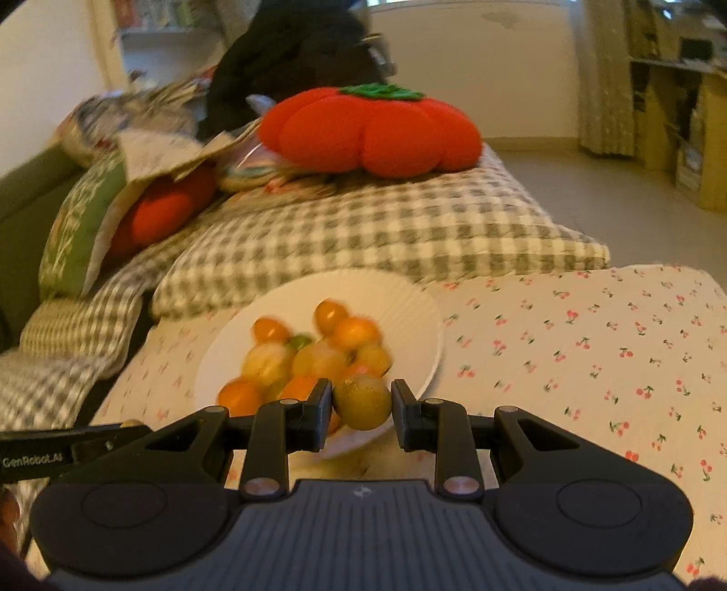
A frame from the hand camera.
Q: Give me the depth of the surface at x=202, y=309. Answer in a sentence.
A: The surface at x=202, y=309 sits about 424 millimeters away.
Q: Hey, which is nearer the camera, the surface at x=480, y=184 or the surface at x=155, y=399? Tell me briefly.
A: The surface at x=155, y=399, by the look of it.
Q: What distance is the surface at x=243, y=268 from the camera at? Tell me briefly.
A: 402 millimeters or so.
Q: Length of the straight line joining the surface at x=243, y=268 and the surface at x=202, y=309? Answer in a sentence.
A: The distance is about 88 millimeters.
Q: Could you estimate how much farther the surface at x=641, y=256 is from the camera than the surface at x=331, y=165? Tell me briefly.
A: 453 millimeters farther.
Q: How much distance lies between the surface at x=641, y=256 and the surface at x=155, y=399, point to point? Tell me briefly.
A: Straight line: 1392 millimeters.
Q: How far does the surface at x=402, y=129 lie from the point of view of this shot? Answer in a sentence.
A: It's roughly 405 millimeters from the lens.
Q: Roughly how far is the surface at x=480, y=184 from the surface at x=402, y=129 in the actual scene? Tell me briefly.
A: roughly 127 millimeters
